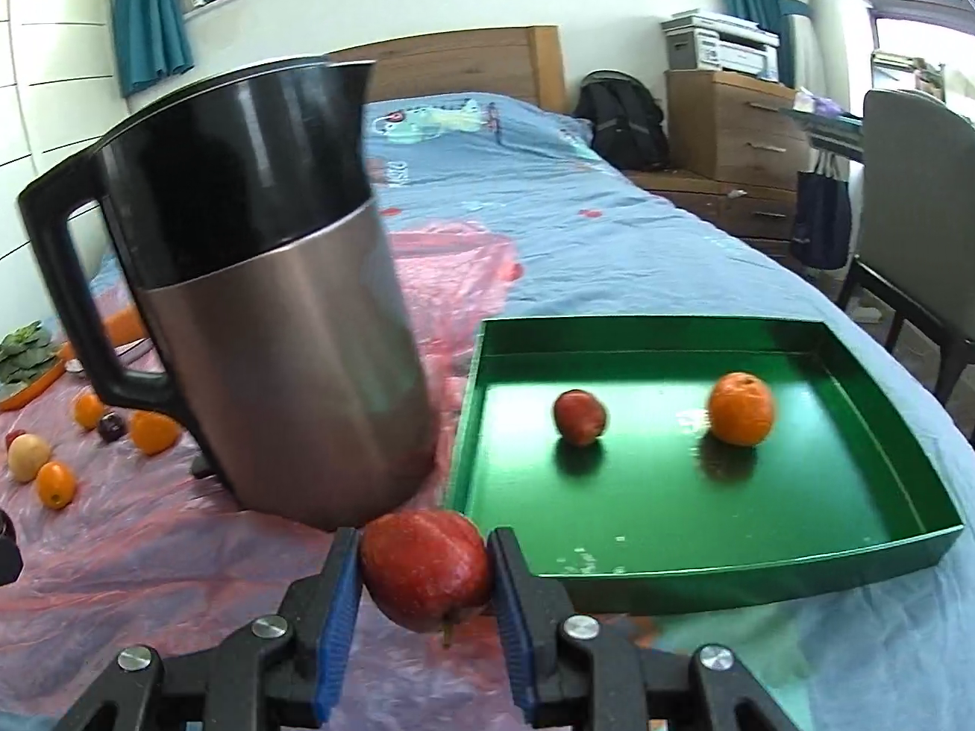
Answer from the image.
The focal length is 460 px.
> Quick one: tapping the kettle @ (232, 191) to move it nearer the red fruit @ (427, 571). right or left side, as seen in the image?
Left.
> Turn the image a quarter turn counterclockwise. Which of the kettle @ (232, 191) or the red fruit @ (427, 571) would then be further left?
The kettle.
> If a caption for this image read 'the red fruit @ (427, 571) is on the left, the kettle @ (232, 191) is on the right', would the caption contain an error?
Yes.
> If a sensor reports each object's distance from the lens in meters, which reading would be lower, the kettle @ (232, 191) or the red fruit @ (427, 571)?
The red fruit.
> If the camera fired its flash, would the red fruit @ (427, 571) catch more of that light than the kettle @ (232, 191)?
Yes.
> Suppose the red fruit @ (427, 571) and the kettle @ (232, 191) traded containers that were each made to measure. Which would end up not fitting, the kettle @ (232, 191) or the red fruit @ (427, 571)?
The kettle.
